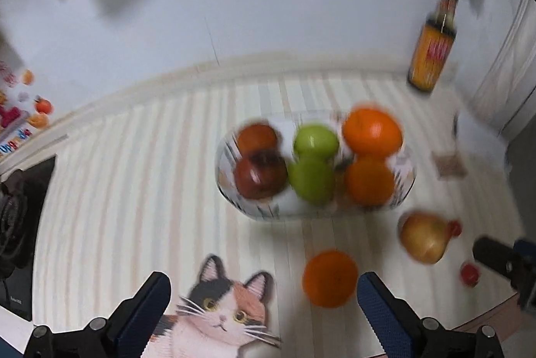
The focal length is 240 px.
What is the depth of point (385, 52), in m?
0.36
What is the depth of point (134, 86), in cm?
39.5
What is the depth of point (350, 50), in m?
0.36
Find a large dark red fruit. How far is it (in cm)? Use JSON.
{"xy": [259, 174], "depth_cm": 25.4}
